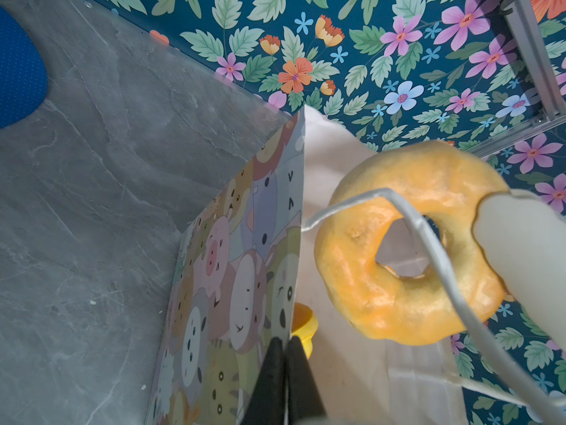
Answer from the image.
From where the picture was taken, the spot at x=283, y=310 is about 3.7 inches away.
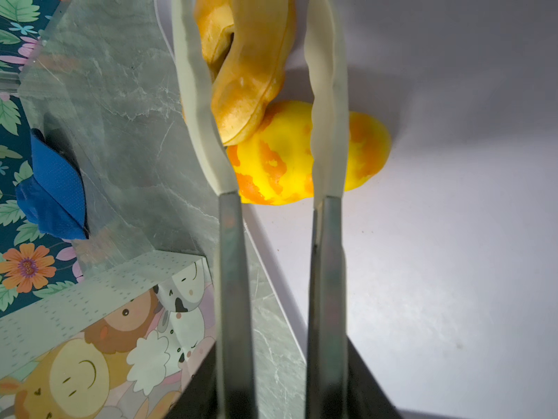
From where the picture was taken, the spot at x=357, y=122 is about 4.8 inches away.
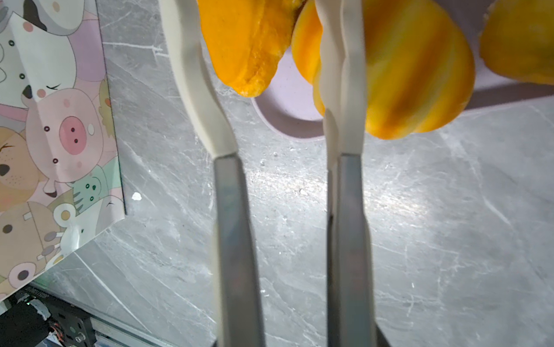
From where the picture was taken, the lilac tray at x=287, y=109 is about 7.7 inches away.
